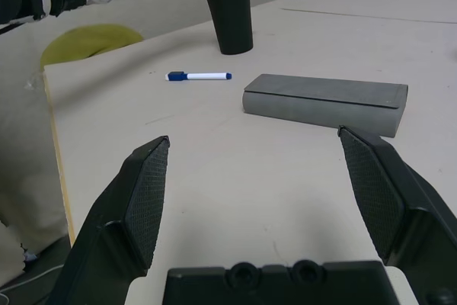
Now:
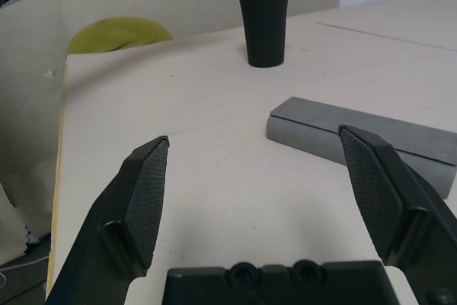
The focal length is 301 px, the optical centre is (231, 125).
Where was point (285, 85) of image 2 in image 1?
[256, 67]
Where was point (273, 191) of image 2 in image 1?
[255, 153]
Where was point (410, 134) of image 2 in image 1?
[361, 90]
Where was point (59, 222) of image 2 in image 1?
[71, 205]
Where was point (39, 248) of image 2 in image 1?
[38, 264]
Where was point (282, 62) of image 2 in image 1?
[251, 47]
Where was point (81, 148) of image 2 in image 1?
[77, 144]
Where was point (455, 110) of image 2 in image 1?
[403, 70]
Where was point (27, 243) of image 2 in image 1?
[25, 261]
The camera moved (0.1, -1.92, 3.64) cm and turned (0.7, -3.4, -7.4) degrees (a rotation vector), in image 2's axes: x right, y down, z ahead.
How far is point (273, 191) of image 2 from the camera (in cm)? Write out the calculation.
Match in image 1: (255, 153)
Lens distortion: small
Corrected for the turn = (255, 153) rotated by (-0.7, 3.4, 7.4) degrees = (269, 161)
Shift in y = 161 − 191 = -30 px
Pixels from centre = 161 − 125 = 36 px
Depth = (focal length × move down − pixels from centre × move ahead) / shift = (301 × (-1.92) − 36 × 3.64) / (-30) = (-577.92 − 131.04) / (-30) = -708.96 / (-30) = 23.6 cm
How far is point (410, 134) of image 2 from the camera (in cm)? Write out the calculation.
Match in image 1: (361, 90)
Lens distortion: small
Corrected for the turn = (361, 90) rotated by (-0.7, 3.4, 7.4) degrees = (386, 111)
Shift in x = 386 − 410 = -24 px
Pixels from centre = 386 − 231 = 155 px
Depth = (focal length × move right − pixels from centre × move ahead) / shift = (301 × 0.1 − 155 × 3.64) / (-24) = (30.1 − 564.2) / (-24) = -534.1 / (-24) = 22.3 cm
